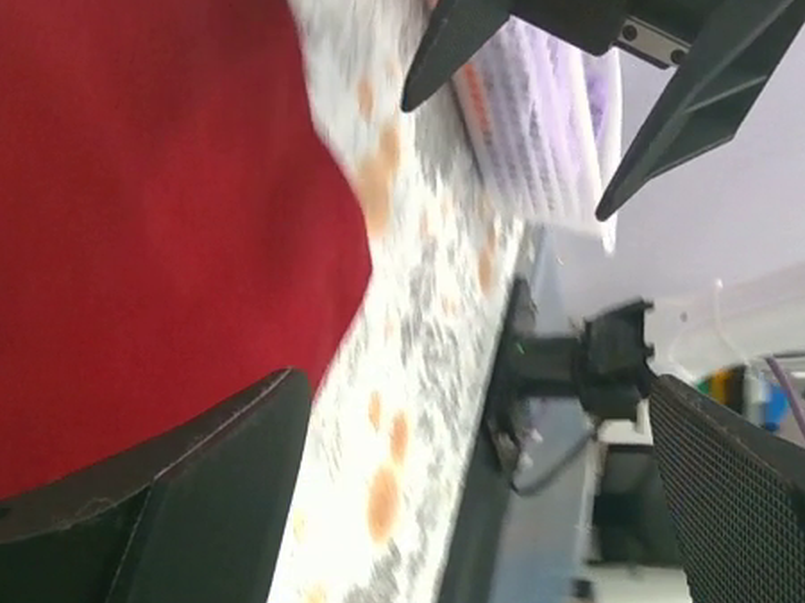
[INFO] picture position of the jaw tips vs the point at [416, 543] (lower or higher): higher
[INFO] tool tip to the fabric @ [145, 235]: 0.123 meters
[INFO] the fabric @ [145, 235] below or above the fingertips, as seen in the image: above
